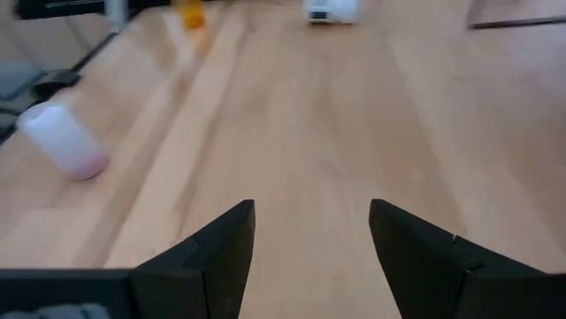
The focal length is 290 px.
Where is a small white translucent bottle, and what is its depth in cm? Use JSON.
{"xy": [48, 123], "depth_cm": 21.2}
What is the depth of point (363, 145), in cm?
23.9
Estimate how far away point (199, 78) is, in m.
0.34
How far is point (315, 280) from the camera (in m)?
0.17
